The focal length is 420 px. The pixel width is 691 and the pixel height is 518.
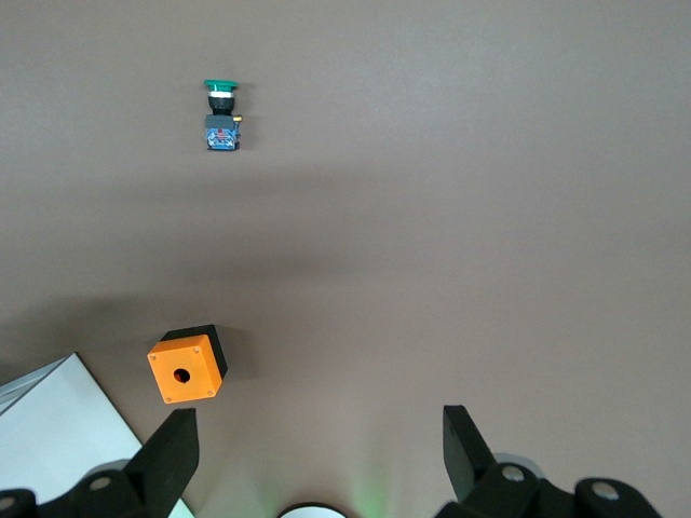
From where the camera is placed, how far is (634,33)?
1.576ft

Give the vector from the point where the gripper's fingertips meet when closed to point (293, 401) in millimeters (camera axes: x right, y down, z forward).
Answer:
(-72, 155, 470)

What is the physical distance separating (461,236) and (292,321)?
0.856ft

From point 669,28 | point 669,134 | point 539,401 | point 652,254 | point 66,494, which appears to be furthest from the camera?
point 539,401

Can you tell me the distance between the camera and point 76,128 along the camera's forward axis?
1.675 feet

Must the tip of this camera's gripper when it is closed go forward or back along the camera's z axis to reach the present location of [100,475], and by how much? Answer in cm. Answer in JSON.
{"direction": "back", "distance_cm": 5.8}

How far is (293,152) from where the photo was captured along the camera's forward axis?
20.51 inches

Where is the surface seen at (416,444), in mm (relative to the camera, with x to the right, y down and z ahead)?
(108, 291, 660)

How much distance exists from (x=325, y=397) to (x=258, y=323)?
15.6 centimetres

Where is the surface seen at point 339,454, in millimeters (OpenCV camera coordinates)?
(-13, 311, 665)

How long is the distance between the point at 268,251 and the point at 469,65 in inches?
13.38

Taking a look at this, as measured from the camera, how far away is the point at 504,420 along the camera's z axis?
25.43 inches

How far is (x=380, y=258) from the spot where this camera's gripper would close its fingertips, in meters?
0.409

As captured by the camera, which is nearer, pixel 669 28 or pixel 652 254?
pixel 669 28

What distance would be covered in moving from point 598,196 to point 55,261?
72.9 cm

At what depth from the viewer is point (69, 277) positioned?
22.44 inches

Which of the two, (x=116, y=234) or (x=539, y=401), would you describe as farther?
(x=539, y=401)

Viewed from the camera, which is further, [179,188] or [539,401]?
[539,401]

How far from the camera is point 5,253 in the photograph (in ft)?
1.830

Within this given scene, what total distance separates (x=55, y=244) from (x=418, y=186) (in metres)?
0.488

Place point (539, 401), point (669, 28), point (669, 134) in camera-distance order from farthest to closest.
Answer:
point (539, 401) > point (669, 134) > point (669, 28)

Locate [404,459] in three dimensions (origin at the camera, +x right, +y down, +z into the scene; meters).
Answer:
(0.091, 0.320, 0.669)

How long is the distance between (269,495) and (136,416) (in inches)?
9.98

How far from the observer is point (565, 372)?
0.620 m

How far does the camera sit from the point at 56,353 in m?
0.604

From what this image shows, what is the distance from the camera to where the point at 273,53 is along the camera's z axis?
1.594ft

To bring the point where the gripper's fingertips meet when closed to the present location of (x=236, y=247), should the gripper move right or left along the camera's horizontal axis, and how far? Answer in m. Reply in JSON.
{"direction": "left", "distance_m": 0.138}
